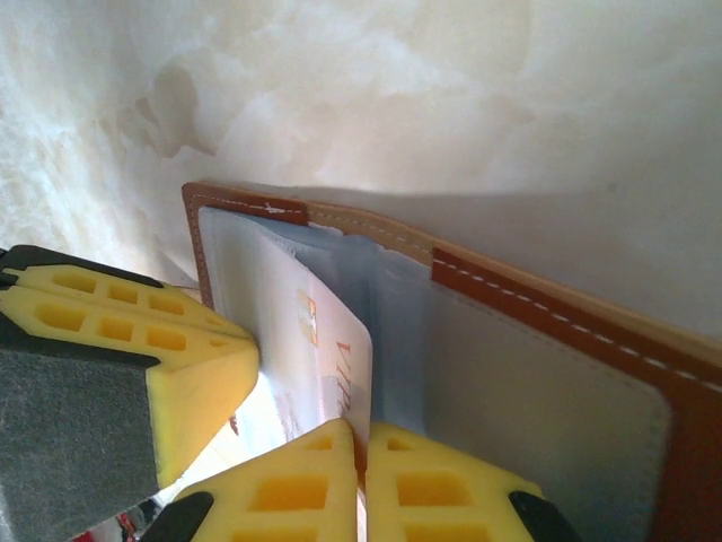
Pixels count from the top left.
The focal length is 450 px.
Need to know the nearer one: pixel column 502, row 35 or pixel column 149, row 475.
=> Pretty sure it's pixel column 502, row 35.
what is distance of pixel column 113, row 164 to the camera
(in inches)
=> Roughly 7.2in.
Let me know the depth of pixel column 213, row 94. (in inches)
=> The depth is 4.8in.
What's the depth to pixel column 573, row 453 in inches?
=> About 3.2in from the camera.
